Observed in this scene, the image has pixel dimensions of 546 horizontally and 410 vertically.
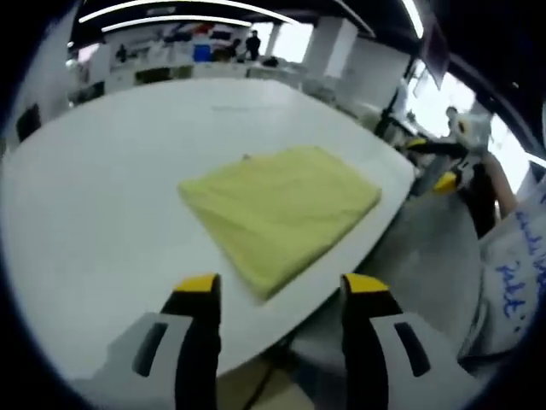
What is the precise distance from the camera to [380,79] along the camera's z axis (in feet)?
10.872

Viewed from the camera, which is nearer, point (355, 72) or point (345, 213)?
point (345, 213)

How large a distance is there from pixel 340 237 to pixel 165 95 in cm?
79.8

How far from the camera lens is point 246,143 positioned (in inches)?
15.60

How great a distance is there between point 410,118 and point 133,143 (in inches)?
160.70

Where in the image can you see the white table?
(94, 197)

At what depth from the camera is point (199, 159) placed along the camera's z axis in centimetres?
31.3

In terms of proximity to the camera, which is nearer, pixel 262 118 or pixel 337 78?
pixel 262 118

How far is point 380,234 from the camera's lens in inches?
11.85

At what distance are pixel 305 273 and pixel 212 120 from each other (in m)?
0.449

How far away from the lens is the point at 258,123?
0.495m

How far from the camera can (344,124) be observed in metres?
0.758

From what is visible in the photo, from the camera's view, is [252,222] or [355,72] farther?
[355,72]

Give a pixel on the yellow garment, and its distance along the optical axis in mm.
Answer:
(281, 210), 270 mm

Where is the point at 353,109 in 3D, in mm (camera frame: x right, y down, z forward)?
(2014, -2468, 4190)

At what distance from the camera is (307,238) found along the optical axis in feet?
0.801

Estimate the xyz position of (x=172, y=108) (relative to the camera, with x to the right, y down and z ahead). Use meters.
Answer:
(-0.343, -0.296, 0.457)

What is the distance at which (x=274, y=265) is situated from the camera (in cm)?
20.3

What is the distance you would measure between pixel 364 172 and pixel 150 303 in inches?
20.81
